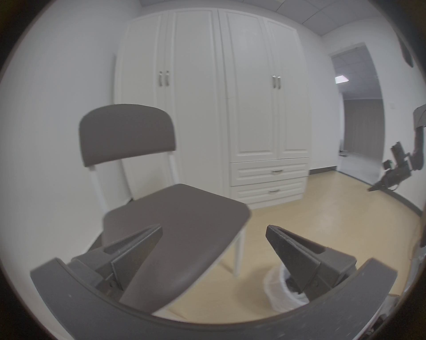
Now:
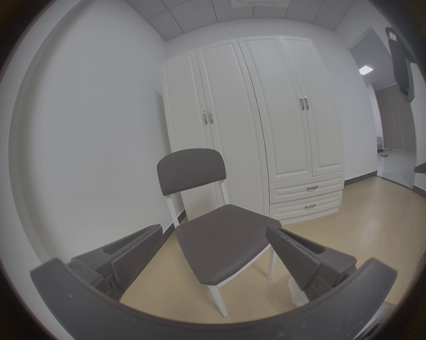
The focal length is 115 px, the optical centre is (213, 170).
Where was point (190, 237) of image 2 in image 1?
[117, 229]
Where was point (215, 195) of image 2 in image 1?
[167, 175]
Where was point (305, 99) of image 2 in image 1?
[279, 79]
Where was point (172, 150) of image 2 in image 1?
hidden
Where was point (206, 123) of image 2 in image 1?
[160, 86]
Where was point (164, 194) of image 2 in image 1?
[85, 164]
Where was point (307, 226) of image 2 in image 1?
[271, 212]
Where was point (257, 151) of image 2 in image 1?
[219, 124]
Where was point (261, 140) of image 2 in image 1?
[224, 112]
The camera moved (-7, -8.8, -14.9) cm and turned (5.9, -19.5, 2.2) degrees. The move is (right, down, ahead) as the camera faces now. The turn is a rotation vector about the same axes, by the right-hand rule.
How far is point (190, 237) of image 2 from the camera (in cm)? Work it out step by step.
In image 1: (117, 229)
Lens distortion: too large to triangulate
Depth by eye ≈ 43.6 cm
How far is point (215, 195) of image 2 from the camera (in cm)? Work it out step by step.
In image 1: (167, 175)
Lens distortion: small
With the camera's turn undone = (167, 175) rotated by (-5.9, 19.5, -2.2) degrees = (209, 187)
Parallax in y = 187 − 195 = -8 px, too small to triangulate
Depth by eye ≈ 99.1 cm
